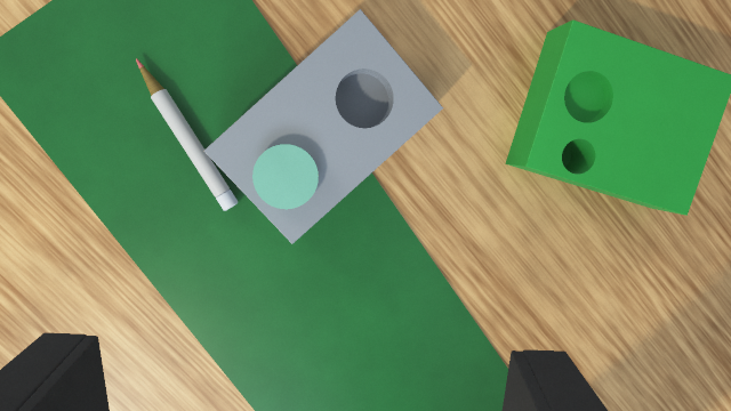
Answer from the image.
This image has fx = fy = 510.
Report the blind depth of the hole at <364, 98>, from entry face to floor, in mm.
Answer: 27 mm
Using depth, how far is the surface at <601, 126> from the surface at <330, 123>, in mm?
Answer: 211 mm
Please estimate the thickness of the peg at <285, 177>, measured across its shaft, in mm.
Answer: 47 mm
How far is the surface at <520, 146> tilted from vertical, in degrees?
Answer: 0°
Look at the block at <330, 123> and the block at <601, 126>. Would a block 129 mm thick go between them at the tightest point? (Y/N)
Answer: N
